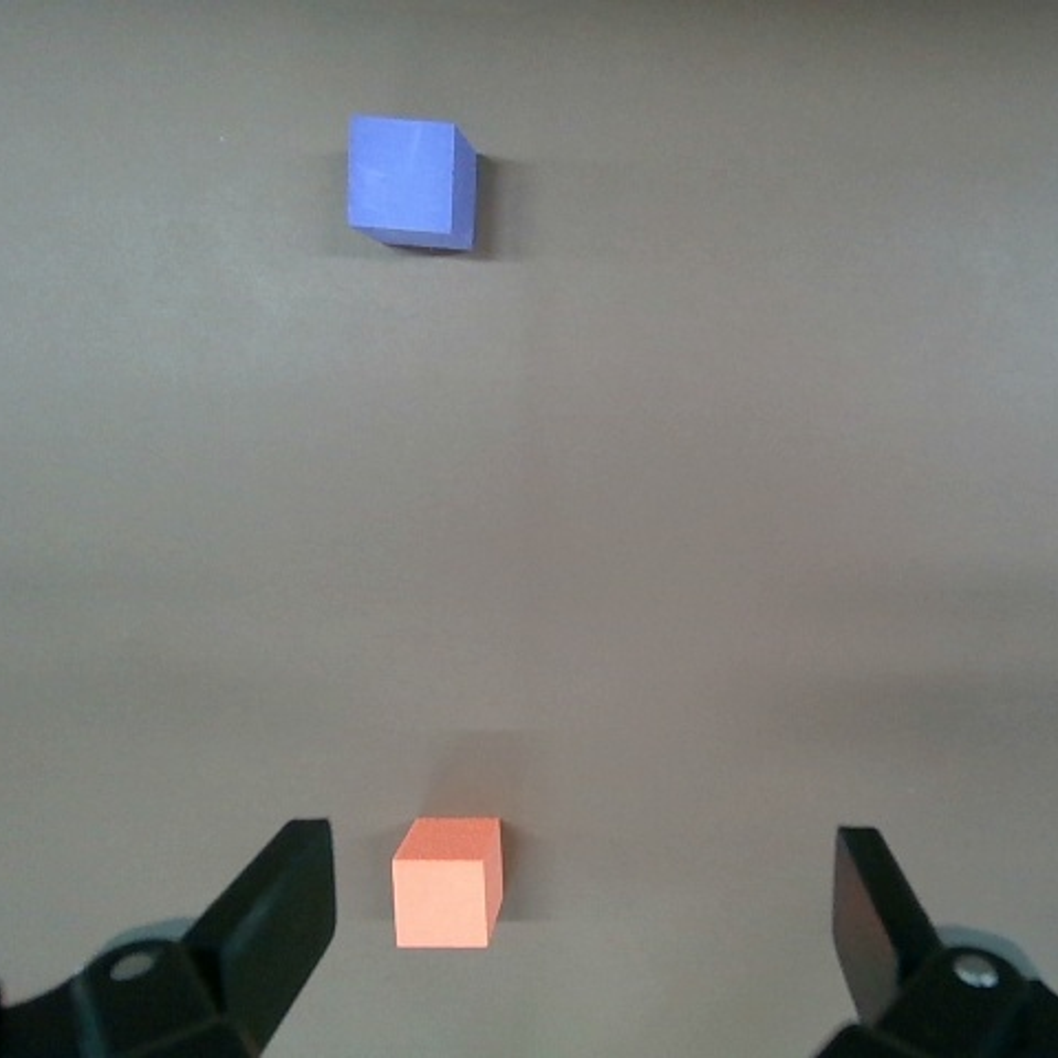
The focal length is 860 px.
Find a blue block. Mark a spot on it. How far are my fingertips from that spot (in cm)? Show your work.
Where the fingertips would meet: at (593, 843), depth ≈ 16.4 cm
Blue block: at (411, 166), depth ≈ 48.1 cm
Forward = object depth - fingertip depth = 48.1 - 16.4 = 31.7 cm
Right of the fingertips ≈ -12.4 cm
Down from the fingertips ≈ -26.7 cm
Straight-line distance = √(forward² + right² + down²) = √(31.7² + (-12.4)² + (-26.7)²) = 43.3 cm
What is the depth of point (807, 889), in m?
0.617
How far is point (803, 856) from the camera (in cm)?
61.3
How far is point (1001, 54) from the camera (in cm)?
52.7
